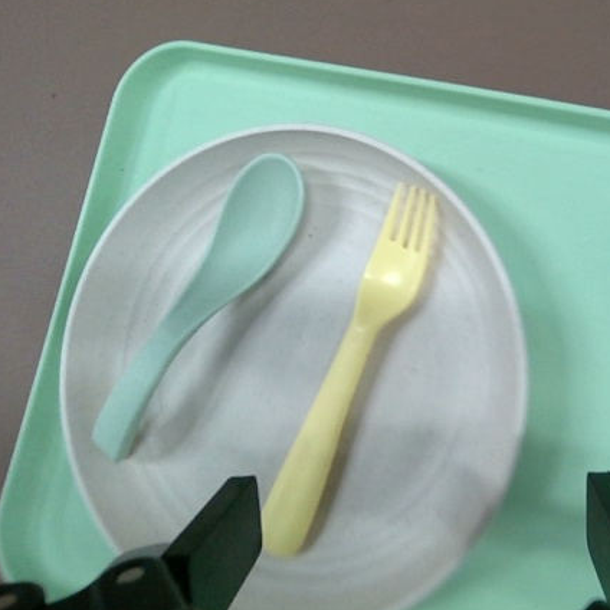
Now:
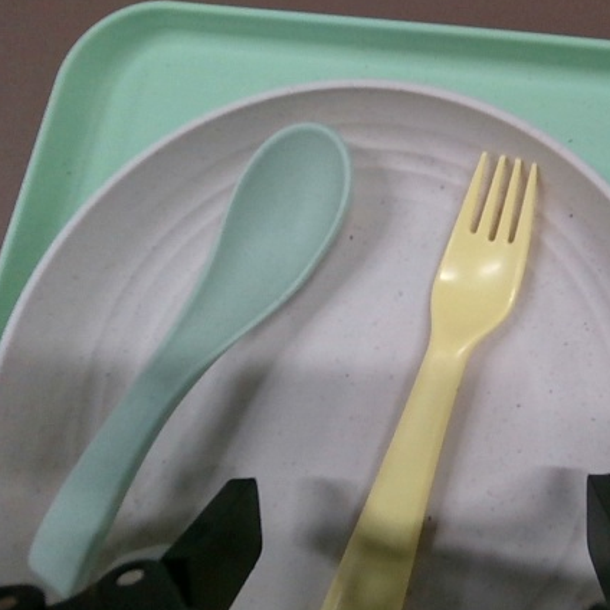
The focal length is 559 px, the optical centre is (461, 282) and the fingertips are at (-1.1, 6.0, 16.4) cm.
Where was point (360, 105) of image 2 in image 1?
[314, 141]
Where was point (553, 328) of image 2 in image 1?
[444, 316]
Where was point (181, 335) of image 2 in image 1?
[189, 298]
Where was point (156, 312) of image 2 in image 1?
[176, 279]
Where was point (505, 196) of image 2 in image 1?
[414, 216]
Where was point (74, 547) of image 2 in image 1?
[118, 430]
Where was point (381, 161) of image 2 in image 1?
[333, 180]
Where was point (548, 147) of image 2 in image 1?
[439, 189]
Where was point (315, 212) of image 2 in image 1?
[281, 218]
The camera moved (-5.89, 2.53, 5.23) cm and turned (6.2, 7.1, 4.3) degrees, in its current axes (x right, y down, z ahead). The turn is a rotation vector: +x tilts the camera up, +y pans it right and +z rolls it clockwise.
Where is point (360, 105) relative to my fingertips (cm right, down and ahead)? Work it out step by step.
In image 1: (314, 141)
Lens distortion: small
With the camera's turn undone = (314, 141) rotated by (-6.2, -7.1, -4.3) degrees = (233, 214)
Parallax in x = 233 - 360 = -127 px
Pixels from centre = 233 - 461 = -228 px
Depth = (focal length · move right - pixels from centre · move ahead) / parallax = (559 · (-5.89) - (-228) · 5.23) / (-127) = (-3292.51 - (-1192.44)) / (-127) = -2100.07 / (-127) = 16.5 cm
Right of the camera = (x - centre x) · depth / focal length = (360 - 461) · 16.5 / 559 = -3.0 cm
Down from the camera = (y - centre y) · depth / focal length = (105 - 282) · 16.5 / 559 = -5.2 cm
From the fingertips = (right, down, depth) - fingertips = (-3.0, -5.2, 16.5) - (-1.1, 6.0, 16.4) = (-1.9, -11.2, 0.1) cm
If I closed now, would that point be between the fingertips? no
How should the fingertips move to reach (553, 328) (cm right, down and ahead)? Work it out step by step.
In image 1: (444, 316)
Lens distortion: small
With the camera's turn undone = (444, 316) rotated by (-6.2, -7.1, -4.3) degrees = (378, 382)
Parallax in x = 378 - 553 = -175 px
Pixels from centre = 378 - 461 = -83 px
Depth = (focal length · move right - pixels from centre · move ahead) / parallax = (559 · (-5.89) - (-83) · 5.23) / (-175) = (-3292.51 - (-434.09)) / (-175) = -2858.42 / (-175) = 16.3 cm
Right of the camera = (x - centre x) · depth / focal length = (553 - 461) · 16.3 / 559 = 2.7 cm
Down from the camera = (y - centre y) · depth / focal length = (328 - 282) · 16.3 / 559 = 1.3 cm
From the fingertips = (right, down, depth) - fingertips = (2.7, 1.3, 16.3) - (-1.1, 6.0, 16.4) = (3.8, -4.7, -0.1) cm
If I closed now, would that point be between the fingertips? no
